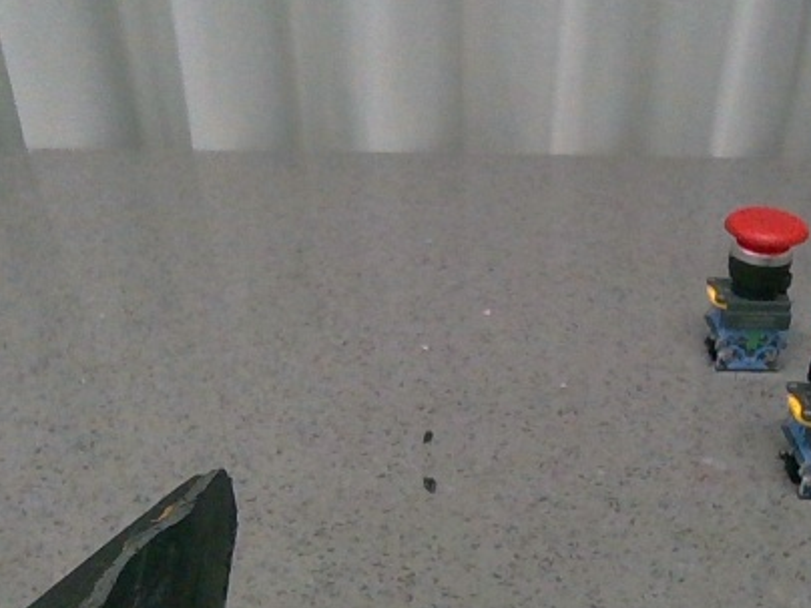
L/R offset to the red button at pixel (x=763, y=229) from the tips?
right by 12.3 centimeters
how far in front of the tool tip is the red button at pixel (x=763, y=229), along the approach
approx. 26.4 centimeters
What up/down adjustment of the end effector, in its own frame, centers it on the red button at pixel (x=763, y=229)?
down by 7.9 centimeters
